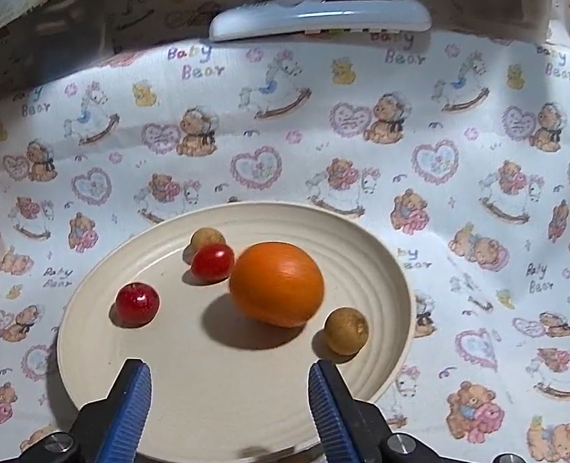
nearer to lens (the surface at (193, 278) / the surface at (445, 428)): The surface at (445, 428)
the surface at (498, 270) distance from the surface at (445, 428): 0.154 meters
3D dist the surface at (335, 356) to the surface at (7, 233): 0.310 meters
